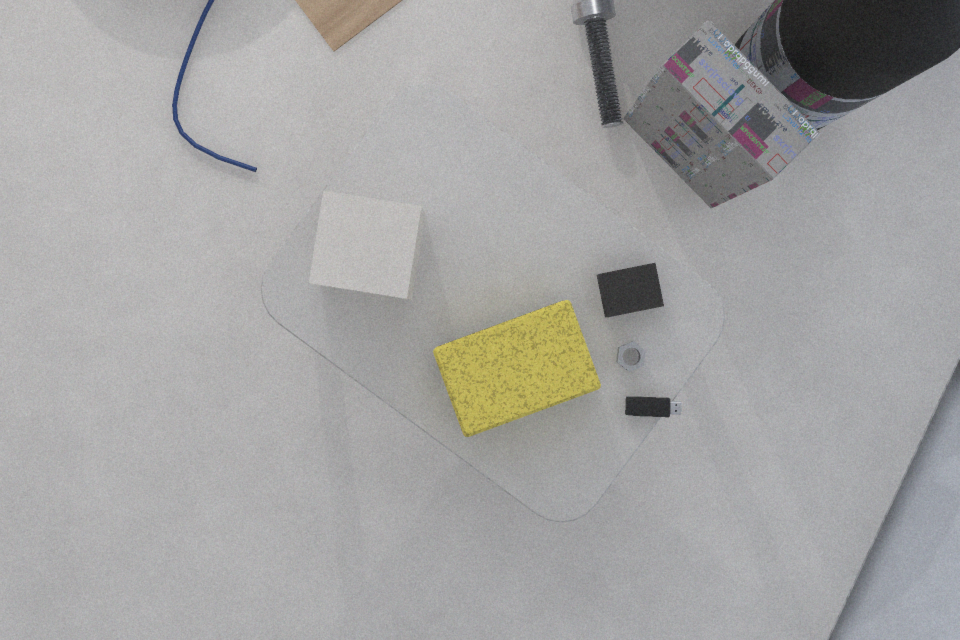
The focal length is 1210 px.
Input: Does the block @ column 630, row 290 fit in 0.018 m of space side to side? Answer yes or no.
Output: no
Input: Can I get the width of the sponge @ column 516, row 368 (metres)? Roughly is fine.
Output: 0.06
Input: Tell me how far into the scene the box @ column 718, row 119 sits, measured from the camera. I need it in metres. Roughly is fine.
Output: 0.68
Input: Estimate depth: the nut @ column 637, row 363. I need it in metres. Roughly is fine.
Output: 0.73
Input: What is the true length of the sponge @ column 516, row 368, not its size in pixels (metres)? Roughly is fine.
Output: 0.09
